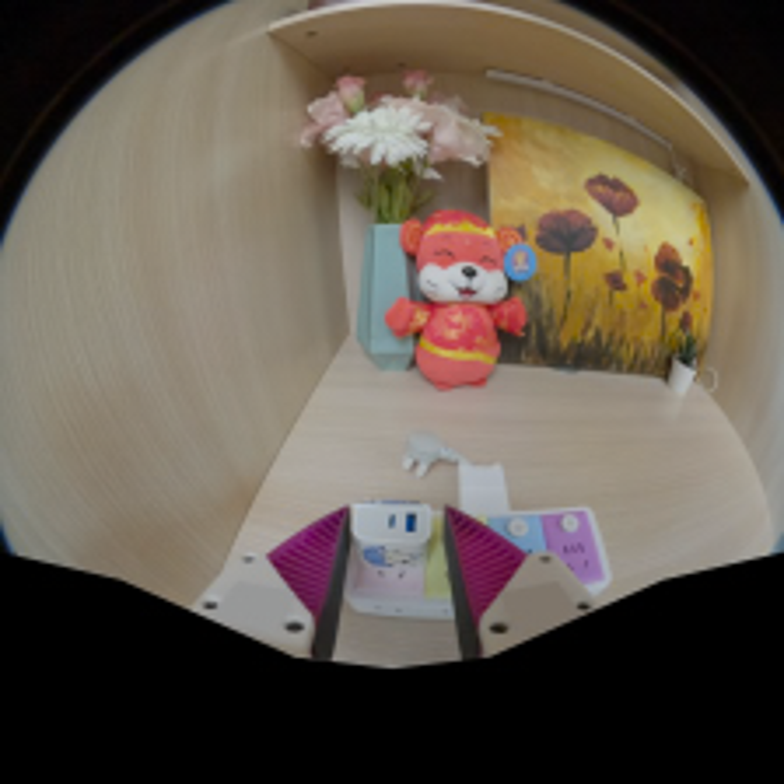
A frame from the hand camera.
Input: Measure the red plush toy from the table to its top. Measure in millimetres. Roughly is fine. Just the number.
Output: 205
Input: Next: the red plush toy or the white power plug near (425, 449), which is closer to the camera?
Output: white power plug
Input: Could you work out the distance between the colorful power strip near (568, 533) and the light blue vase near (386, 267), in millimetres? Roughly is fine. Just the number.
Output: 339
